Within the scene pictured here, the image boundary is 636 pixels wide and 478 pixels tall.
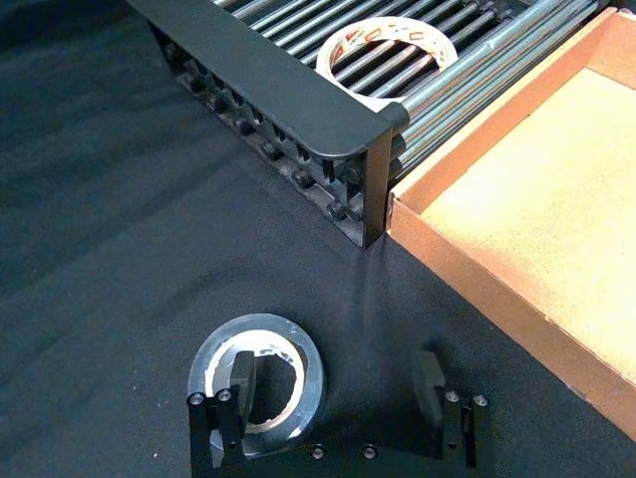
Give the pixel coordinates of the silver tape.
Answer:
[257,373]

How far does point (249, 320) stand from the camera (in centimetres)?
18.7

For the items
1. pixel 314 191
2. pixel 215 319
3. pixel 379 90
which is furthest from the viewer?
pixel 379 90

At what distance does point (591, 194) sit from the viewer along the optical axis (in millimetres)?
218

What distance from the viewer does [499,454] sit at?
162 mm

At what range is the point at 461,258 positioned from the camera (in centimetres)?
18.1

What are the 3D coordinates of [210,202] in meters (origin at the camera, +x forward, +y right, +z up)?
(0.245, -0.067, 0.023)

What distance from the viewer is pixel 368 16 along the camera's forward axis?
309 mm

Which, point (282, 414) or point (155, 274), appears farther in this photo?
point (155, 274)

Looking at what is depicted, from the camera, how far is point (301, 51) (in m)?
0.293

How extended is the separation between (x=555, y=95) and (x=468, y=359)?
0.188 metres

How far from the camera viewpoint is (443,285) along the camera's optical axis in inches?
7.93

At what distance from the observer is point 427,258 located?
20.3cm

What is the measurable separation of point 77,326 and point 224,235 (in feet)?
0.303

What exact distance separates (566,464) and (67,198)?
0.310 metres

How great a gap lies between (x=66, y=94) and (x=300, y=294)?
0.862 ft

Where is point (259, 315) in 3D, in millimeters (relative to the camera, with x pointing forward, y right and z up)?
(188, -28, -36)

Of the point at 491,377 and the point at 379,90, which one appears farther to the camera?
the point at 379,90
